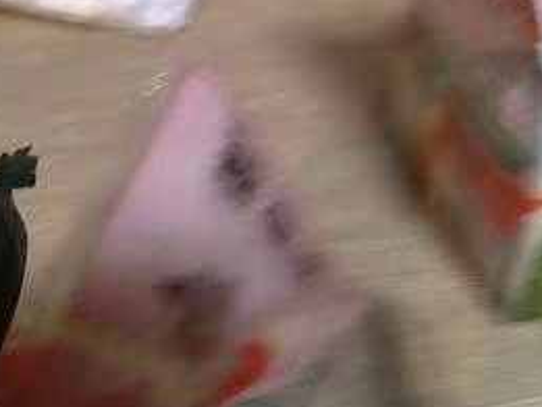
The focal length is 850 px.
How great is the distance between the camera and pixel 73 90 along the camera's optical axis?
23.4 centimetres

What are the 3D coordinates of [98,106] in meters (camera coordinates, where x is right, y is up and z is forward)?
(-0.047, 0.026, 0.229)

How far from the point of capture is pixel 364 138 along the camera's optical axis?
0.211m

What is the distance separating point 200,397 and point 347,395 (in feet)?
0.094

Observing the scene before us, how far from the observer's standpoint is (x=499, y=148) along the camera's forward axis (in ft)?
0.530

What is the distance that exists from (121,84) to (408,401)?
12.2cm

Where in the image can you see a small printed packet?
(156,393)

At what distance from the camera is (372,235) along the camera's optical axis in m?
0.186

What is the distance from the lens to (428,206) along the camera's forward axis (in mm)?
195

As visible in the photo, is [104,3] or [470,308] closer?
[470,308]

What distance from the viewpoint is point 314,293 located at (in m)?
0.168

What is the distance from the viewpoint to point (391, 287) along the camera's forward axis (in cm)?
17.7

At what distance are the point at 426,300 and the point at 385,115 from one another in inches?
2.42

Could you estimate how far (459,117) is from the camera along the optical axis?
0.175 metres

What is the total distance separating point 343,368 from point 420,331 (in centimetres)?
1.8

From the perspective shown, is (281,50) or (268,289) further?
(281,50)

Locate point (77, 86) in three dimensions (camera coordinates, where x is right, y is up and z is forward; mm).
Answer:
(-54, 33, 235)
